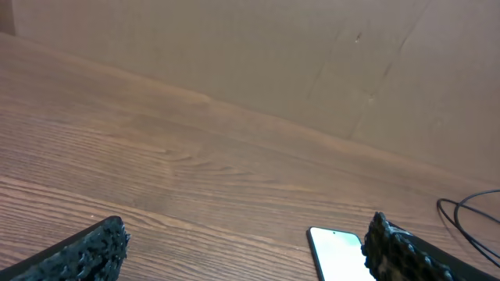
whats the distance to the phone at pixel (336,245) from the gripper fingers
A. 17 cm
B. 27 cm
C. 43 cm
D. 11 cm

B. 27 cm

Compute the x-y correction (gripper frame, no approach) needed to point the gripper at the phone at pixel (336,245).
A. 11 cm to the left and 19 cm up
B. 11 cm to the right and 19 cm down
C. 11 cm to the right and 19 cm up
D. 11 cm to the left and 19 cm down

B. 11 cm to the right and 19 cm down

